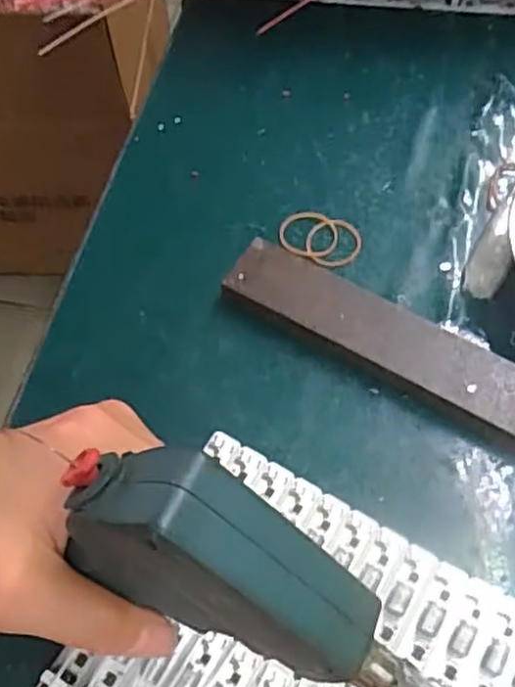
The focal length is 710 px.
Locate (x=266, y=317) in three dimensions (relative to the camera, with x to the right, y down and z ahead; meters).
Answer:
(0.006, -0.012, 0.369)

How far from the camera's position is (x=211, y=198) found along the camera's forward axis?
1.404 ft

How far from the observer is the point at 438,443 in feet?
1.110

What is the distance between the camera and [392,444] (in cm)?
33.9

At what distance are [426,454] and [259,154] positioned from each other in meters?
0.213

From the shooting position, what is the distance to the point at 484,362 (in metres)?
0.340

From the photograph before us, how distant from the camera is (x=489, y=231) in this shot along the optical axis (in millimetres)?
389

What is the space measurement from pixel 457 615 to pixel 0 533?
190 mm

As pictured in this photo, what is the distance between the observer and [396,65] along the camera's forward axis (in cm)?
47.2

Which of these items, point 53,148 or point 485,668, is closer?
point 485,668

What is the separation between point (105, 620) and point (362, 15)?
1.436ft

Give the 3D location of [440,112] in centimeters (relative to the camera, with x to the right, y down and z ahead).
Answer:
(11.4, -14.2, 44.8)

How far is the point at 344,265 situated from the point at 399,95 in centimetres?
13.8

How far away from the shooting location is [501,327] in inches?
14.41

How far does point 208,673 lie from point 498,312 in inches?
8.95

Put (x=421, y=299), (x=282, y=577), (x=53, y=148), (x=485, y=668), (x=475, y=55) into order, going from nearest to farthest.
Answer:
(x=282, y=577), (x=485, y=668), (x=421, y=299), (x=475, y=55), (x=53, y=148)

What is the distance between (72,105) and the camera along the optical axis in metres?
0.872

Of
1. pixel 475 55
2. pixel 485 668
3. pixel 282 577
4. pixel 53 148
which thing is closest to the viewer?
pixel 282 577

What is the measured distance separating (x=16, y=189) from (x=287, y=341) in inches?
32.91

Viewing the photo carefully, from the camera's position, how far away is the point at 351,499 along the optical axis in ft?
1.076

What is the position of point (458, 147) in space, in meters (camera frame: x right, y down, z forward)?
(0.121, -0.115, 0.427)

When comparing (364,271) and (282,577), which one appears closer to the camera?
(282,577)
